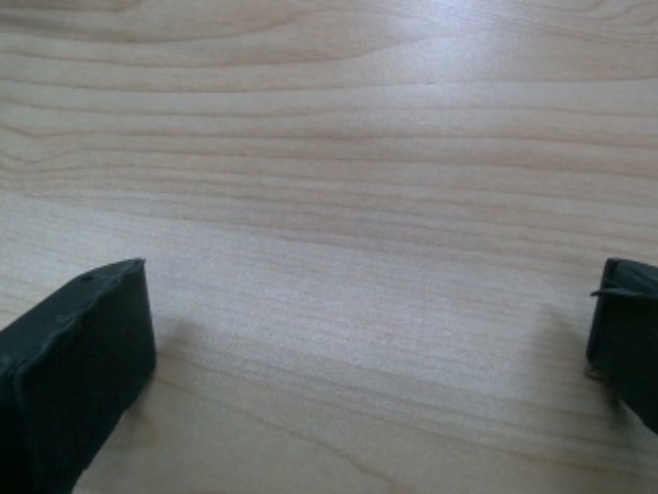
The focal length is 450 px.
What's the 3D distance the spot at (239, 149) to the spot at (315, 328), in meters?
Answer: 0.055
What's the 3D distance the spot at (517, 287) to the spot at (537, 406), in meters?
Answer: 0.027
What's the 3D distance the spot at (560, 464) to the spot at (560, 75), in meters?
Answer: 0.110
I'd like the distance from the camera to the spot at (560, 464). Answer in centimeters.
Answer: 8.8
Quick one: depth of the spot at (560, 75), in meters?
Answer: 0.135
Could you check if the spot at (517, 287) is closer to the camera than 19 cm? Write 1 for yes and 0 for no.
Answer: 1
